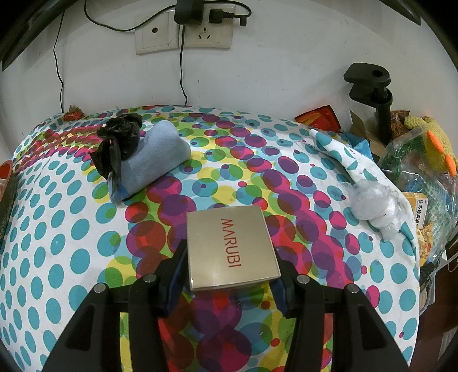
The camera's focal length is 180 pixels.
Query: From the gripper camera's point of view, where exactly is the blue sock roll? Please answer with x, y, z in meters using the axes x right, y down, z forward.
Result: [-0.065, -0.034, 0.151]
